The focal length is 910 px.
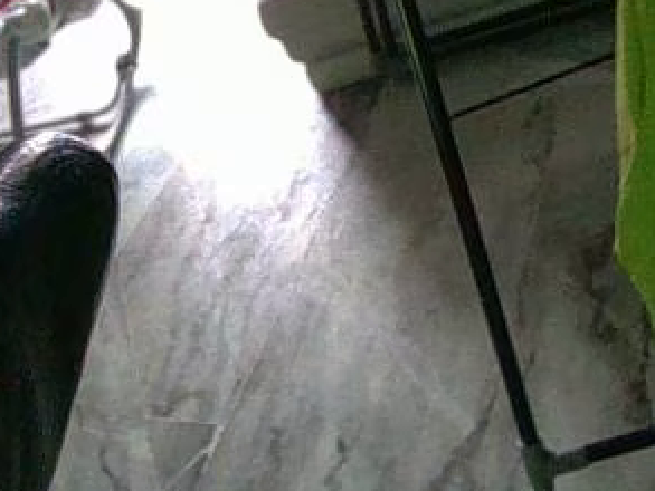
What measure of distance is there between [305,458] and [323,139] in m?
0.556

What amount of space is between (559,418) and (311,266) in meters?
0.390

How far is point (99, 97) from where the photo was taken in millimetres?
1640

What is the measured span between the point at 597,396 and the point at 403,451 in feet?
0.674

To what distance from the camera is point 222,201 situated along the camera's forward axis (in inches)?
52.79

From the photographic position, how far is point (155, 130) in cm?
153.2

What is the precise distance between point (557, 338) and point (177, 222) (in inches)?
23.43

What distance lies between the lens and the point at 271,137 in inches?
56.01

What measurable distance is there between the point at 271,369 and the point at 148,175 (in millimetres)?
493

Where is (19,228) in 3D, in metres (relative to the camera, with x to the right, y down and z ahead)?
(-0.026, -0.002, 0.079)

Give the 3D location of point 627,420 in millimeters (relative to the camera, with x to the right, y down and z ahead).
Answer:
(294, 171, 902)

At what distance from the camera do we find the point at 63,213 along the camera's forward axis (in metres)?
0.086

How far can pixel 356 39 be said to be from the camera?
139.7 cm

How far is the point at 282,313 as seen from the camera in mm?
1139

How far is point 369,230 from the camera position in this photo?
120.2cm

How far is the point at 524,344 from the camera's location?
3.282 feet

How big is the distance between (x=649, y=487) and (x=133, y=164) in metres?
0.944

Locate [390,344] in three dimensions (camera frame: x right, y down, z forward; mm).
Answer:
(73, 112, 1055)
